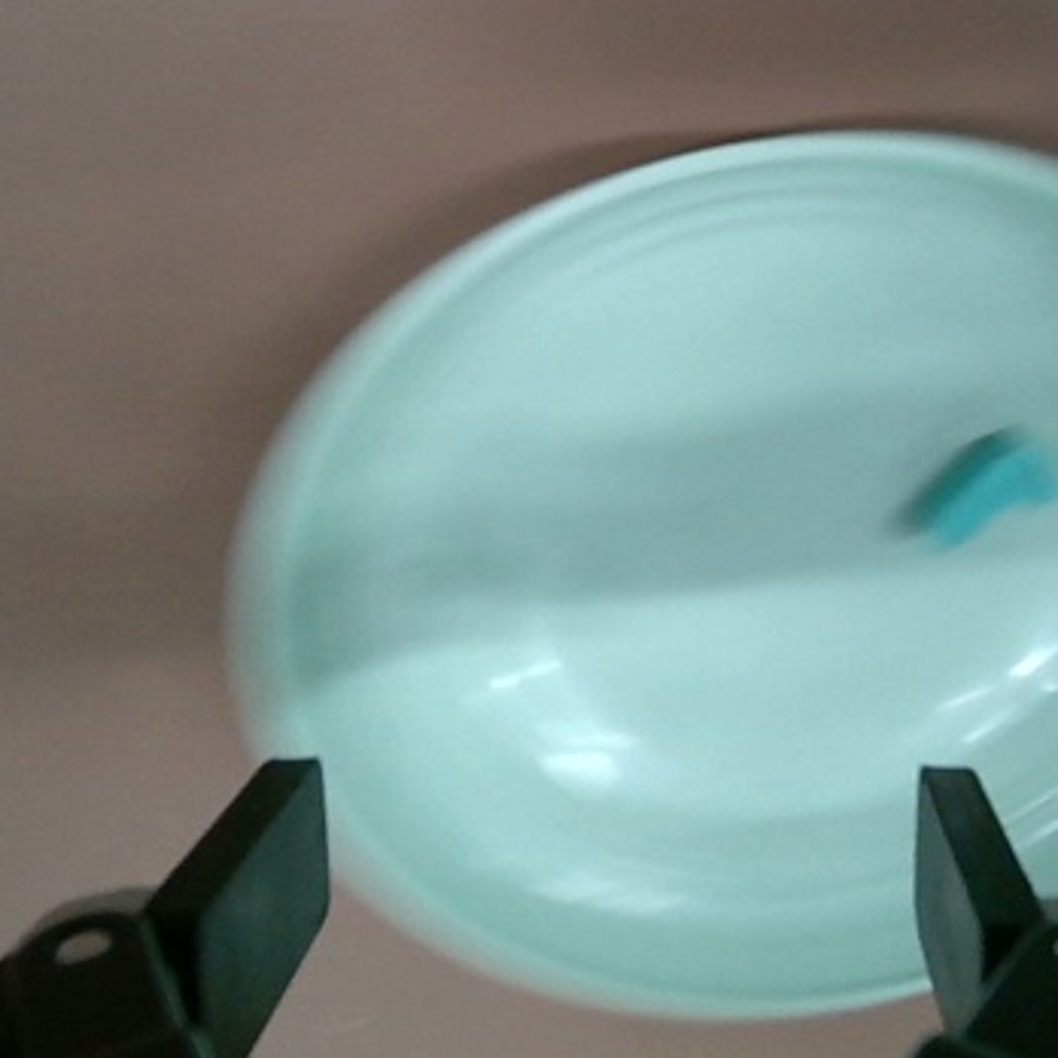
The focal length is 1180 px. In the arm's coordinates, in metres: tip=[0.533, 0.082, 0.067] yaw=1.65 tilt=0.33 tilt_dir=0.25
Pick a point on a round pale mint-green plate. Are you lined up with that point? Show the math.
Round pale mint-green plate: pixel (594, 603)
Where the gripper would land: (624, 533)
Gap right in the image ≈ -0.006 m
Gap up in the image ≈ -0.017 m
Image right, in the arm's axes = (cos(yaw), sin(yaw)) = (cos(1.65), sin(1.65)) = (-0.079, 0.997)
Image up, in the arm's axes = (-sin(yaw), cos(yaw)) = (-0.997, -0.079)
Move = gap right · image right + gap up · image up = -0.006 · (-0.079, 0.997) + (-0.017) · (-0.997, -0.079) = (0.017, -0.005) m
Target = tip + move = (0.533, 0.082) + (0.017, -0.005) = (0.550, 0.077) m
Distance to move = √(0.017² + (-0.005)²) = 0.018 m
Lined up (within 0.02 m)? 0.018 < 0.02, so yes
